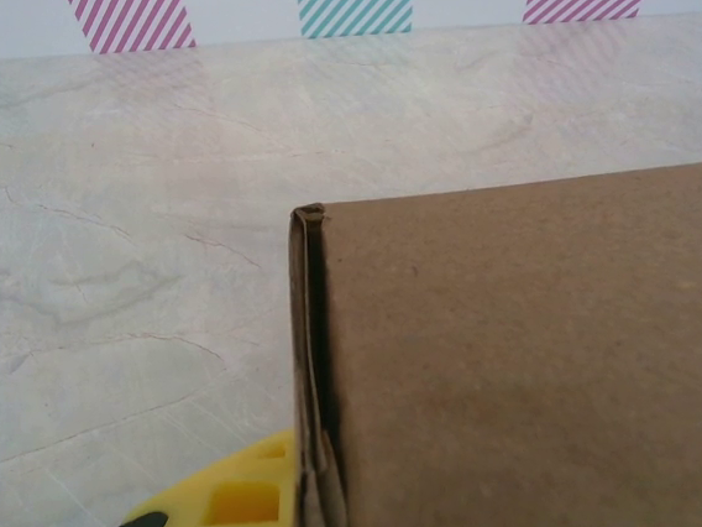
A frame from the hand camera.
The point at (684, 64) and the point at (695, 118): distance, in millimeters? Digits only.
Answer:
61
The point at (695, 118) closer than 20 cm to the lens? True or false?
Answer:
False
